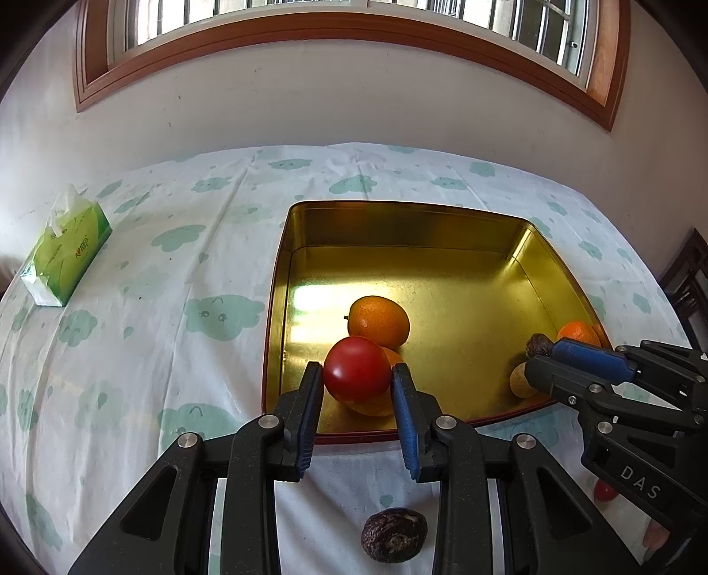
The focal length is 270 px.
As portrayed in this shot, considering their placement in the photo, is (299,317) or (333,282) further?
(333,282)

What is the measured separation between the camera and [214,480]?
2.47 inches

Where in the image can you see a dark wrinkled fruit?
[393, 534]

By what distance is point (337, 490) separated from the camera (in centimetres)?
12.3

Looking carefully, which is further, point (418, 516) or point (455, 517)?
point (418, 516)

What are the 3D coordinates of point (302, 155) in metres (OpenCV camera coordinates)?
(-0.089, -0.236, 0.393)

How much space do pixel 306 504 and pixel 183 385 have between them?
0.363 feet

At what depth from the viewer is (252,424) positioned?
7.3cm

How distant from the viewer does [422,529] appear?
0.312ft

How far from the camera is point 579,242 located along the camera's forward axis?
1.058 feet

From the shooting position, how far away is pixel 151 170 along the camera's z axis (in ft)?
1.227

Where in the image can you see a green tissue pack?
(66, 252)

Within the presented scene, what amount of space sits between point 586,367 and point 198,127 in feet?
2.452

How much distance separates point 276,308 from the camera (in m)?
0.151

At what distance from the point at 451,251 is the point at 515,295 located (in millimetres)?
79

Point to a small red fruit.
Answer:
[604,491]

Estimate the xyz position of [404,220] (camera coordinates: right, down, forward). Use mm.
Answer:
(42, -70, 230)

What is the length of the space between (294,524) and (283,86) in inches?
25.96

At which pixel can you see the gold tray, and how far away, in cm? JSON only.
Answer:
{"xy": [398, 225], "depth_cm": 23.5}

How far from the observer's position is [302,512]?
0.368 ft

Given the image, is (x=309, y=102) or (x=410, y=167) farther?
(x=309, y=102)

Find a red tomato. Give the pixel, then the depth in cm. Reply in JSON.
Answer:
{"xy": [356, 376], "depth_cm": 10.7}
